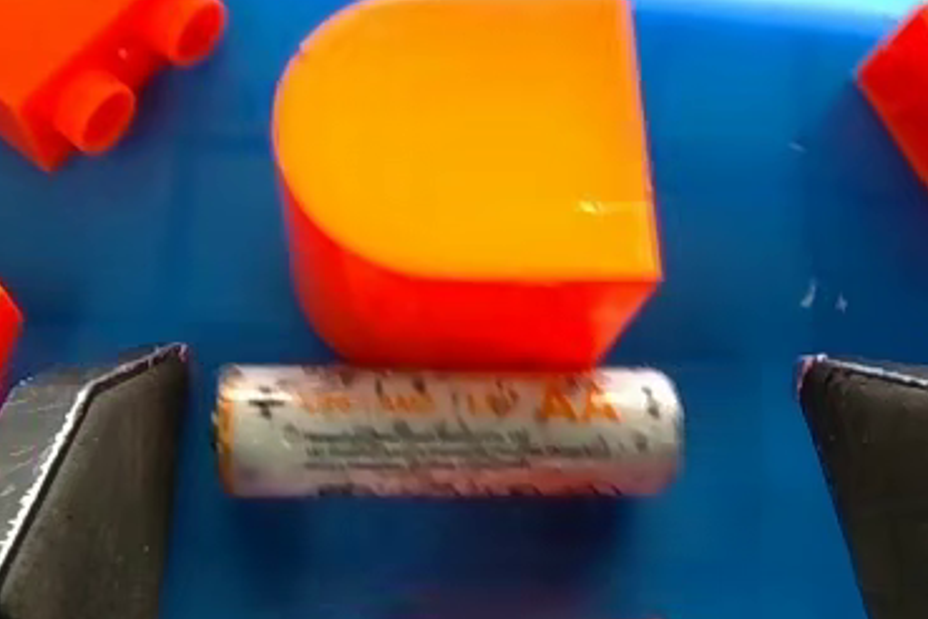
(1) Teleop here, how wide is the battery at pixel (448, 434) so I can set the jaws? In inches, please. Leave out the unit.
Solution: 0.5
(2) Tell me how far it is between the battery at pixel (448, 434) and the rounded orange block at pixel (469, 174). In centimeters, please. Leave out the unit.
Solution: 2.8
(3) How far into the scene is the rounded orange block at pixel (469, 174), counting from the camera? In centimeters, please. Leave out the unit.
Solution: 9.5
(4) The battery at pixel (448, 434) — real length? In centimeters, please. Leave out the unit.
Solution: 5.0
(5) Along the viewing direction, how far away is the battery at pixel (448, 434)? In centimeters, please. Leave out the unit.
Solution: 10.6
